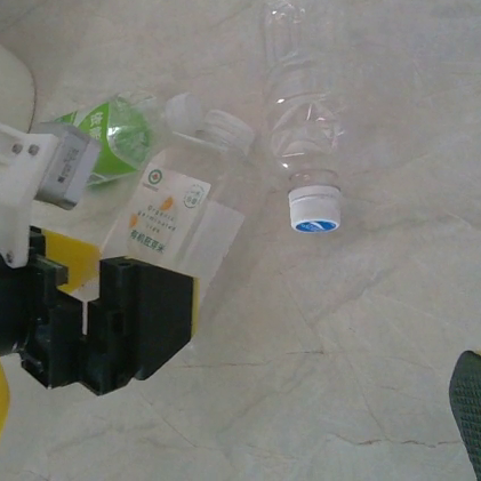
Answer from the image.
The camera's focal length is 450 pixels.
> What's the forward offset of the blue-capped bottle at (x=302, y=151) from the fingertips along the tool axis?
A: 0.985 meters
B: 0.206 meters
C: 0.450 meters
B
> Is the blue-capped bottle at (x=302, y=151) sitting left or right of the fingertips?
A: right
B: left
A
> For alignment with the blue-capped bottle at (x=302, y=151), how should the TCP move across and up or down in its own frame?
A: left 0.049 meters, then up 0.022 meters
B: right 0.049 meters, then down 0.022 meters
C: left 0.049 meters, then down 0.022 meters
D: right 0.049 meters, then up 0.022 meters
B
